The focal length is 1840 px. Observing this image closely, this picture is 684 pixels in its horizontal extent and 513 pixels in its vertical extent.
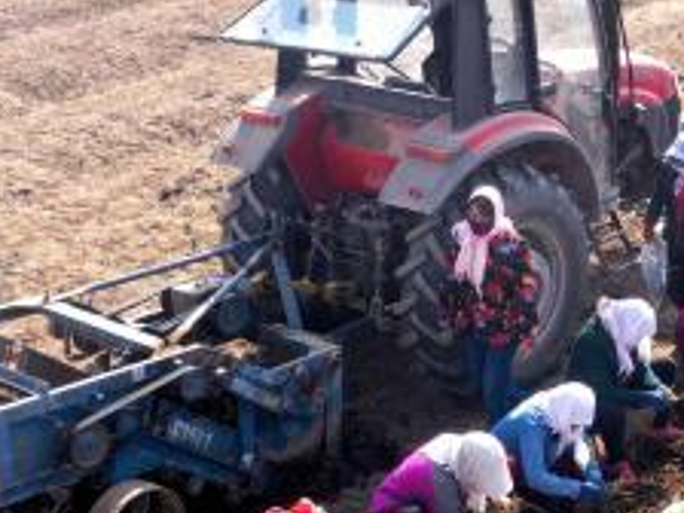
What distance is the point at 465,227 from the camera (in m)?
8.74

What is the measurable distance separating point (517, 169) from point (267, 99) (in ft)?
4.61

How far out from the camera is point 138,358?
8.63m

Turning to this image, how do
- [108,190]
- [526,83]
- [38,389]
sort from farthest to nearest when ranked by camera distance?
[108,190]
[526,83]
[38,389]

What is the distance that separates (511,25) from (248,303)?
1957 mm

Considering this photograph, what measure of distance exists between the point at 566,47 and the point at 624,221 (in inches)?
86.0

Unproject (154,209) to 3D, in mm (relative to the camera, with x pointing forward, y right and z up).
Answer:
(13157, -1287, 326)

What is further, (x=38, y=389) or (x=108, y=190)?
(x=108, y=190)

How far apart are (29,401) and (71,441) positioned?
0.26 metres

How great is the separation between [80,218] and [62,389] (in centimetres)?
527

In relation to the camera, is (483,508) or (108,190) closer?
(483,508)

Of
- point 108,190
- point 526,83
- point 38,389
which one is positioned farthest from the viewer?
point 108,190

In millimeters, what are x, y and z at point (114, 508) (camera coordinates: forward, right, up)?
(7857, -935, -1051)

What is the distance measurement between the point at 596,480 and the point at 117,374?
7.29ft

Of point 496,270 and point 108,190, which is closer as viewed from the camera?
point 496,270

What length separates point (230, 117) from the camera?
598 inches

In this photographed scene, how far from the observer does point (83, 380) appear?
27.3 feet

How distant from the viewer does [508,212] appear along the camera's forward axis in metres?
9.12

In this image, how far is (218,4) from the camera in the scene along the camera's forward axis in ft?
61.9

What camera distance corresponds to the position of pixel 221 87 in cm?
1609

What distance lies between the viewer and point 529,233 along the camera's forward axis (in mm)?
9360

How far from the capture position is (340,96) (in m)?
9.71

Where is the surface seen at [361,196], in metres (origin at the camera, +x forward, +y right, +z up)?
(9.64, 0.11, 0.31)
